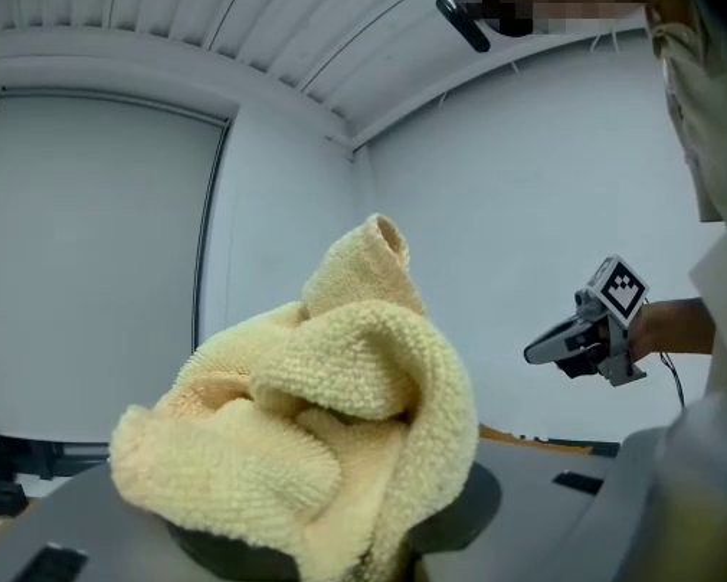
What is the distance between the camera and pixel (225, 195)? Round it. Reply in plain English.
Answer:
About 0.9 m.
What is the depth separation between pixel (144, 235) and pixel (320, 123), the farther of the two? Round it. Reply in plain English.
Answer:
Close to 0.7 m.
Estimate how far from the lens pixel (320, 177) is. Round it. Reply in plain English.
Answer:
About 1.5 m from the camera.
